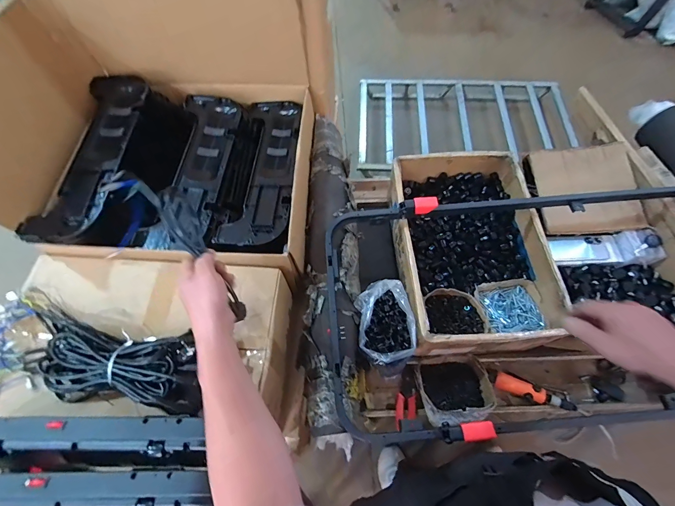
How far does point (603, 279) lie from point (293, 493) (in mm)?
904

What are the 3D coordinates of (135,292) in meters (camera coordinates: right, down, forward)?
(-0.426, 0.084, 0.687)

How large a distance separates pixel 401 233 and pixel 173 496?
67.2 cm

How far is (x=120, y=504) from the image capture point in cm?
43.4

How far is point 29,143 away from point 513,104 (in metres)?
2.54

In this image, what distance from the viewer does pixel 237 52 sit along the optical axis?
86.3 cm

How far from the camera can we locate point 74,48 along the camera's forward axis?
80.1 cm

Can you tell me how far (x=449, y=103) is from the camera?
2.33 meters

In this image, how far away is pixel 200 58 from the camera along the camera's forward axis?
876mm

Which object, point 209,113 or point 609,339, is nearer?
point 609,339

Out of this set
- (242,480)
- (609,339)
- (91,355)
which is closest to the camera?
(242,480)

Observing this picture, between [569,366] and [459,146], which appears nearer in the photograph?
[569,366]

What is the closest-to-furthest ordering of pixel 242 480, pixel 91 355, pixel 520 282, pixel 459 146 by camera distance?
pixel 242 480
pixel 91 355
pixel 520 282
pixel 459 146

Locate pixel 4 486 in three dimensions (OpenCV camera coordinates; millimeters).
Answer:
(-462, 325, 452)

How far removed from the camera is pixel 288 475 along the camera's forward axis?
402 mm

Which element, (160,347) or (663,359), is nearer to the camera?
(663,359)

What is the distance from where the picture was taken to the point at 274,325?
0.65 m

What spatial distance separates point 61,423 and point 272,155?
0.70 m

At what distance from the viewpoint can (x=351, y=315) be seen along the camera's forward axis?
0.72 metres

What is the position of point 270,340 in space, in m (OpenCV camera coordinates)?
(-0.131, 0.171, 0.632)

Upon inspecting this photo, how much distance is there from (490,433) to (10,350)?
88.7 cm

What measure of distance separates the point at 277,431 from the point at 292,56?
863 millimetres

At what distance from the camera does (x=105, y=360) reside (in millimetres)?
571
